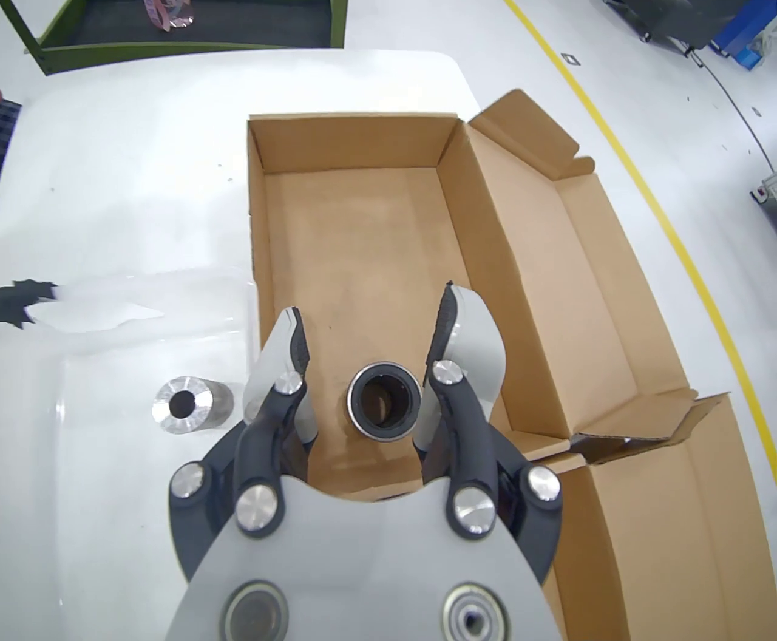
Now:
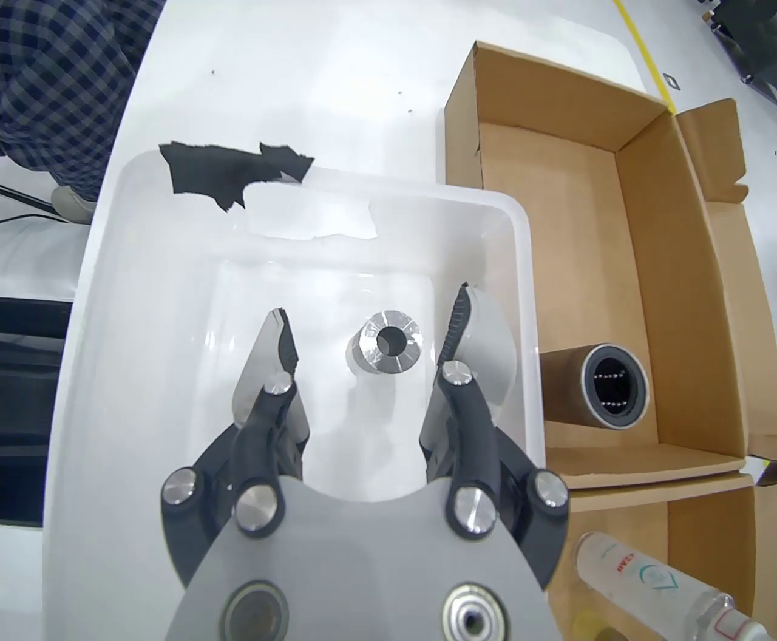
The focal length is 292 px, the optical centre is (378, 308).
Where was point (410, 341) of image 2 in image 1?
[196, 401]
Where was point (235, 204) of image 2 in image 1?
[24, 322]
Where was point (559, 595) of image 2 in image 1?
hidden
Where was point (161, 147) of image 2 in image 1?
out of view
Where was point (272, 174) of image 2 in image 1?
[32, 299]
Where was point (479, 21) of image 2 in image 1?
[296, 77]
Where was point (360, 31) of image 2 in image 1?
[181, 117]
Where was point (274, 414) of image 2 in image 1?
on the gripper
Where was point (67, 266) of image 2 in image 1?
out of view
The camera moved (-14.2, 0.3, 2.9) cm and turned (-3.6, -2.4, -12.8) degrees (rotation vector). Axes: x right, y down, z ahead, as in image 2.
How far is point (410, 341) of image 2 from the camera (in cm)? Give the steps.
Same point in image 1: (196, 401)
Lens distortion: small
Corrected for the turn = (196, 401) rotated by (3.6, 2.4, 12.8) degrees = (201, 340)
Shift in x = 201 - 410 = -209 px
Pixels from centre = 201 - 378 = -177 px
Depth = (focal length * move right - pixels from centre * move ahead) / shift = (292 * (-14.2) - (-177) * 2.9) / (-209) = (-4146.4 - (-513.3)) / (-209) = -3633.1 / (-209) = 17.4 cm
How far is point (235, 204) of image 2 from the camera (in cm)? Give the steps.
Same point in image 1: (24, 322)
Lens distortion: too large to triangulate
Depth by eye ~ 15.3 cm
